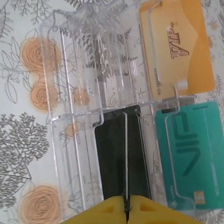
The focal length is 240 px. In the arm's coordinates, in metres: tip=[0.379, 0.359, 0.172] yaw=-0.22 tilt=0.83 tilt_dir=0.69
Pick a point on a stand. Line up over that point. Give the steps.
Stand: at (79, 63)
Where the gripper would land: (32, 183)
Gap right in the image ≈ 0.043 m
Gap up in the image ≈ 0.125 m
Image right, in the arm's axes = (cos(yaw), sin(yaw)) = (cos(-0.22), sin(-0.22)) = (0.976, -0.218)
Image up, in the arm's axes = (-sin(yaw), cos(yaw)) = (0.218, 0.976)
Move = gap right * image right + gap up * image up = 0.043 * (0.976, -0.218) + 0.125 * (0.218, 0.976) = (0.069, 0.113) m
Target = tip + move = (0.379, 0.359) + (0.069, 0.113) = (0.448, 0.472) m
Distance to move = sqrt(0.069^2 + 0.113^2) = 0.132 m
Lined up to begin with (within 0.02 m)? 0.132 >= 0.02, so no
